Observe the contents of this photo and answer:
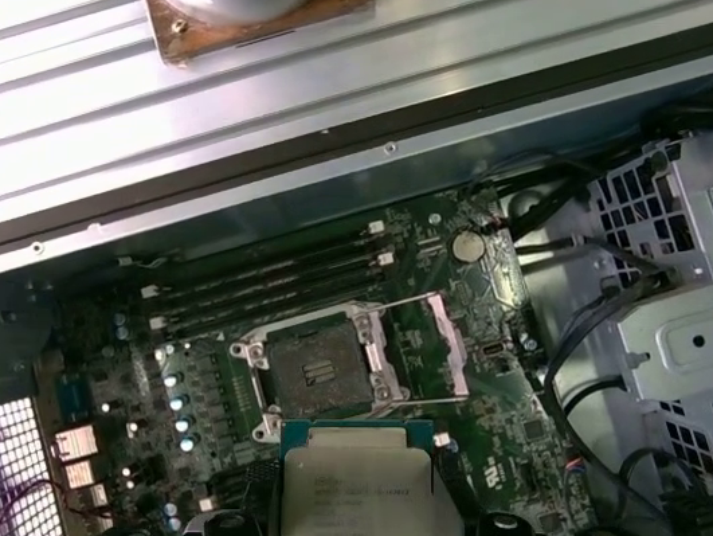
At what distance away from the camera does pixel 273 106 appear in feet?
1.225

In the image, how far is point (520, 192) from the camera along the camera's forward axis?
0.371m

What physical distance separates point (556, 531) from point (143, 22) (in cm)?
44.3

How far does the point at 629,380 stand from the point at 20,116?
0.420 meters

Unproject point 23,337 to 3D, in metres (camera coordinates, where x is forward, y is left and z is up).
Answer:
(0.265, 0.173, -0.036)

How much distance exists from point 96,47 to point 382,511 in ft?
1.223

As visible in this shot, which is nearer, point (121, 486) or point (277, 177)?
point (277, 177)

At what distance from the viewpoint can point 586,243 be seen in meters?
0.366

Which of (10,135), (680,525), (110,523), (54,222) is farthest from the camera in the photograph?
(10,135)

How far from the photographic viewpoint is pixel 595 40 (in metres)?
0.383

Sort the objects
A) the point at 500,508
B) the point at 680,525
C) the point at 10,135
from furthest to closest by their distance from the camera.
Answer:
the point at 10,135 → the point at 500,508 → the point at 680,525

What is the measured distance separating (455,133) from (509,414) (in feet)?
0.687

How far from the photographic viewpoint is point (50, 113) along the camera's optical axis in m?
0.367

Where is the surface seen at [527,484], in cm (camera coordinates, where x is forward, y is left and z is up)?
(33.9, -10.7, -13.6)

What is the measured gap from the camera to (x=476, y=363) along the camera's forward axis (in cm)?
34.4

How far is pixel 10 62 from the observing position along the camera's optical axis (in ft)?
1.207

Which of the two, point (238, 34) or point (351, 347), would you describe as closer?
point (351, 347)

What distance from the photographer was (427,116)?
0.659 ft

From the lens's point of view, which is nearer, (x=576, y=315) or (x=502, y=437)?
(x=576, y=315)

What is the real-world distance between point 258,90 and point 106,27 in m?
0.121

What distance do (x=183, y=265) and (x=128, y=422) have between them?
10.5 centimetres

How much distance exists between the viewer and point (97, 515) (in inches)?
12.17

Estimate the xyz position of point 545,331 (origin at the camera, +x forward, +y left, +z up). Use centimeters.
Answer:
(36.2, -12.6, -4.2)
